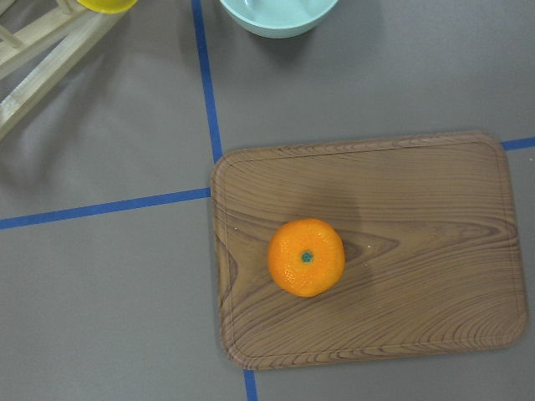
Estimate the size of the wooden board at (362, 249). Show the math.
Physical size: about 30.2 cm
Opposite edges: (217, 262), (516, 237)
Apparent size = sqrt((516 - 217)^2 + (262 - 237)^2) = 300 px
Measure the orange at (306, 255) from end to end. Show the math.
Physical size: about 6.6 cm
Opposite edges: (306, 219), (306, 296)
Apparent size = 296 - 219 = 77 px
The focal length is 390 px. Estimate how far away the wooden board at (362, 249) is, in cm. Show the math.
Distance from the camera = focal length * physical size / apparent size = 390 * 30.2 / 300 = 39.3 cm
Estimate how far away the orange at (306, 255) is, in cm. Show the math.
Distance from the camera = focal length * physical size / apparent size = 390 * 6.6 / 77 = 33.4 cm
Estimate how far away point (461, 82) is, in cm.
41.3
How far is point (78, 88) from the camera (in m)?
0.416
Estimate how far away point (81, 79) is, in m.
0.417
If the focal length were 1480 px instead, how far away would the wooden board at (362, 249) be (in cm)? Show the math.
Distance from the camera = focal length * physical size / apparent size = 1480 * 30.2 / 300 = 149.0 cm
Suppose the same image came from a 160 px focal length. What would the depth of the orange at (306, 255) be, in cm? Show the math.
Distance from the camera = focal length * physical size / apparent size = 160 * 6.6 / 77 = 13.7 cm
